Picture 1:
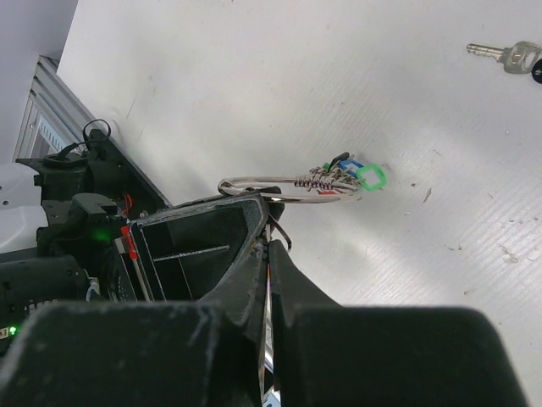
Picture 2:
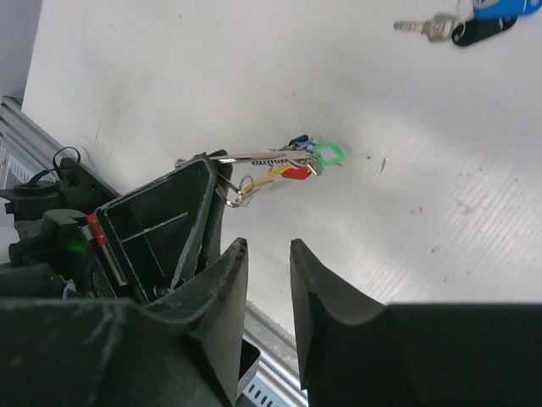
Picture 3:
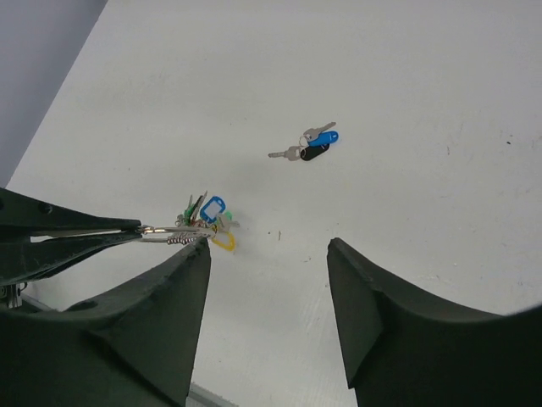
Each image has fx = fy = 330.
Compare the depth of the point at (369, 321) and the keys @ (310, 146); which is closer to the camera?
The point at (369, 321).
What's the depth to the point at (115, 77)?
70.2 cm.
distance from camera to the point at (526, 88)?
45.2 cm.
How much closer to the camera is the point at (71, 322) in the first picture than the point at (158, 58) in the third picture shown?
65.0 cm.
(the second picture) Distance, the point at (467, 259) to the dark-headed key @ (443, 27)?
21.5 cm.
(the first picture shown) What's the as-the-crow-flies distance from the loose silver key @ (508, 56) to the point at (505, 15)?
3.4 cm.
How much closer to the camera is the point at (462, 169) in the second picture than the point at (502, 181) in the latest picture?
11.8 cm.
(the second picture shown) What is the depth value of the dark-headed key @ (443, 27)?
29.7 cm.
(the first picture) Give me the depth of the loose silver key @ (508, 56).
27.2 cm.
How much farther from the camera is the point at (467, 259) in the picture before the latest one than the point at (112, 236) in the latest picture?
7.0 cm.
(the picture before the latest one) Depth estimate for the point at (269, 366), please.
43.1 cm.
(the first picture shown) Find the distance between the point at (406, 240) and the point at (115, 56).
50.2 cm.
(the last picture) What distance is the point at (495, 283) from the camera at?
39.0 cm.
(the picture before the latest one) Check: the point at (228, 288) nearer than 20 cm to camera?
Yes.
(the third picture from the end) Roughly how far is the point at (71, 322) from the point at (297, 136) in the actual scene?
35.7 cm.
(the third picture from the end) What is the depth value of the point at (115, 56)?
51.3 cm.
